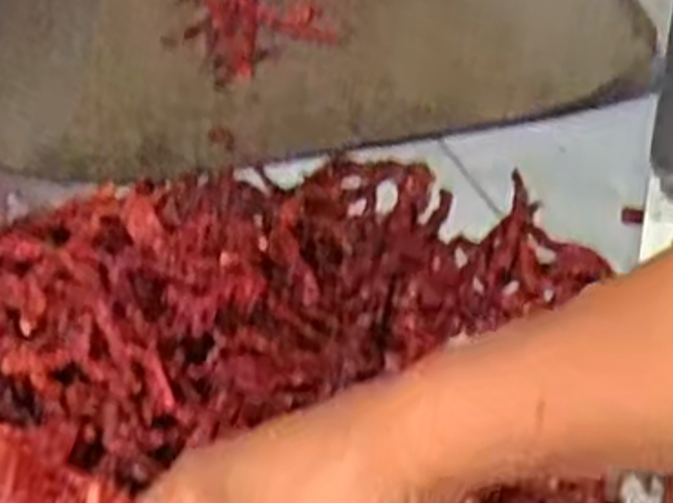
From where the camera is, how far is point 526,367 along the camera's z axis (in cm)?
38.4

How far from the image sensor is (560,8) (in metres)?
0.991

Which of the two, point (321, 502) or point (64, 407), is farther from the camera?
point (64, 407)

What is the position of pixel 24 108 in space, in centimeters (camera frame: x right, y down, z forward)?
(-23.3, -10.8, 95.6)

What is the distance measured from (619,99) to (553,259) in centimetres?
17.9

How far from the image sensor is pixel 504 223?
875 millimetres

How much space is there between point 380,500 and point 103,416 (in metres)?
0.282

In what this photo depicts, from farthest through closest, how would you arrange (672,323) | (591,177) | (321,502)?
(591,177) > (321,502) > (672,323)

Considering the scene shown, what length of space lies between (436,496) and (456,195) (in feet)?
1.754

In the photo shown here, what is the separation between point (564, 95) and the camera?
1.008 metres

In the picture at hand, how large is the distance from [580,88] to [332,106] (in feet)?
0.665

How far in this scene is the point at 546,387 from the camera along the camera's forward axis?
14.79 inches

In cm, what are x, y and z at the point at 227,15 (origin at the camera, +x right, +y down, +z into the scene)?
(-9.0, -19.4, 103.1)

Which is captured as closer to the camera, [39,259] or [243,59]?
[39,259]

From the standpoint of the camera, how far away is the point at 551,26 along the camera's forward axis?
99.5 cm

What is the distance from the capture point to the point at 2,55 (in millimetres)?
957

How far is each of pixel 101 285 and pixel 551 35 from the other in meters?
0.464

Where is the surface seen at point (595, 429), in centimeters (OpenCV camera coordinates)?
(7.7, 5.3, 37.4)

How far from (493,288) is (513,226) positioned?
58 mm

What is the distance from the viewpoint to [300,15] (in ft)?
3.503

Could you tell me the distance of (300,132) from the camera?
0.983m

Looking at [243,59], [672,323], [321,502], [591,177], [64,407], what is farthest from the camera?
[243,59]

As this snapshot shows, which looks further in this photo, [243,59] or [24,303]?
[243,59]
